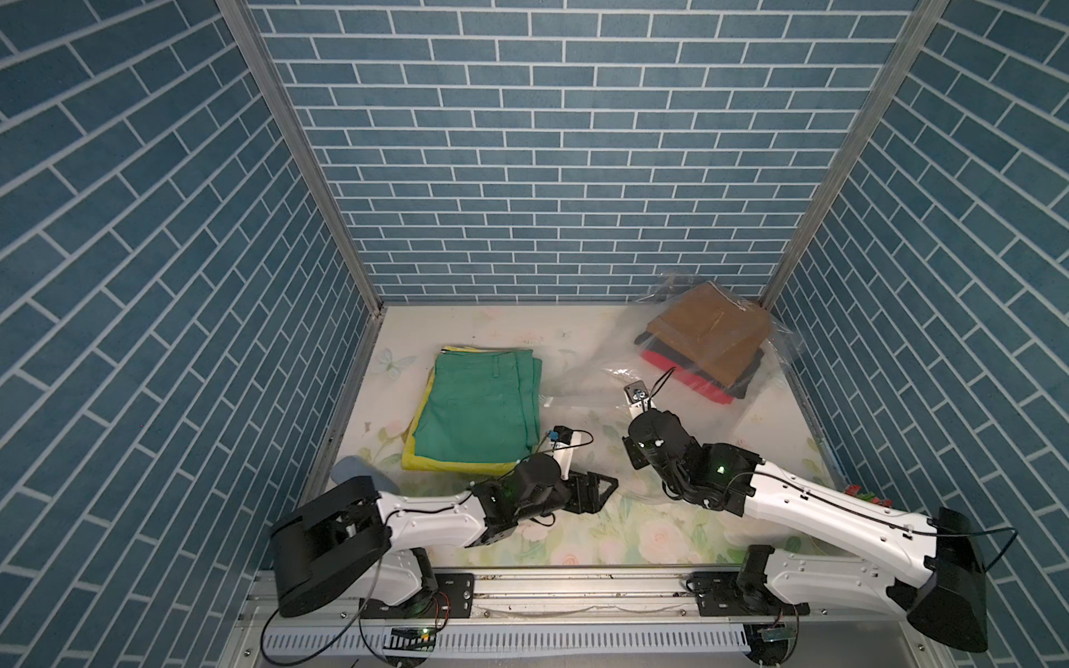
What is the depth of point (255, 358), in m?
0.77
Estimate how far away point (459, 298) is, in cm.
125.9
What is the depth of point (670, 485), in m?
0.59
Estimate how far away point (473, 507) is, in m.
0.61
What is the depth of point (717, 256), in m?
1.15
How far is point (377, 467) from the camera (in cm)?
91.5
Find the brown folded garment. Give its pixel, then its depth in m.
(707, 325), 1.076 m
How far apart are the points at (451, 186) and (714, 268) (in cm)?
74.8
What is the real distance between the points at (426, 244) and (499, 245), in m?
0.20
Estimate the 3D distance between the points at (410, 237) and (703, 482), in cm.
92.9
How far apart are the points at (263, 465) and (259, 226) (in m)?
0.46
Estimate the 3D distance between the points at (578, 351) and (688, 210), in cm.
45.7
